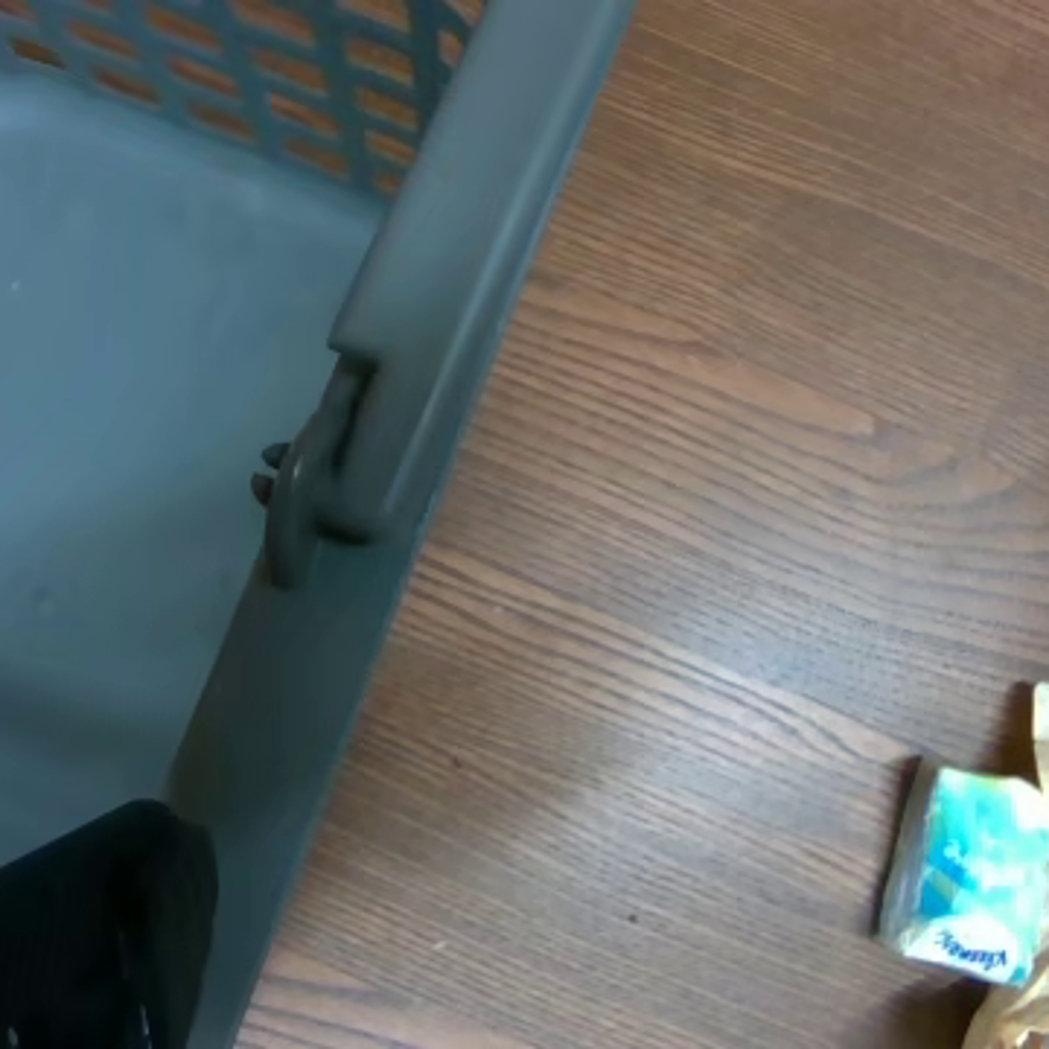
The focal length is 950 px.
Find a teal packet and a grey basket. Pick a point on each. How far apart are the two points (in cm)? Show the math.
Teal packet: at (965, 893), depth ≈ 34.9 cm
Grey basket: at (71, 202), depth ≈ 34.8 cm
Offset in the image plane ≈ 41.9 cm
Depth offset = 34.9 - 34.8 = 0.1 cm
Total distance = √(offset in the image plane² + depth offset²) = √(41.9² + 0.1²) = 41.9 cm
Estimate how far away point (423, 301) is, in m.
0.164
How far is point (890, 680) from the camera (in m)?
0.390
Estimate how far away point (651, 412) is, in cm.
39.4
